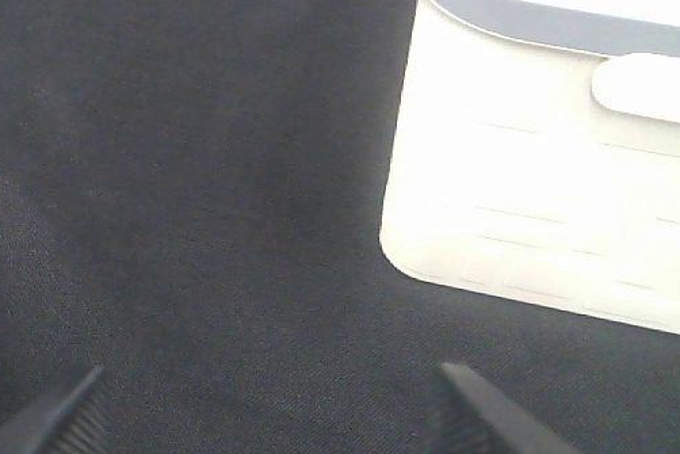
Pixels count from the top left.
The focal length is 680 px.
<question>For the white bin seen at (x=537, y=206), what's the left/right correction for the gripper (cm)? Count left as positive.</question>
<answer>-14.7</answer>
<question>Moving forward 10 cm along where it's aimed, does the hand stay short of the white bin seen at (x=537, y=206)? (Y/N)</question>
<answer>Y</answer>
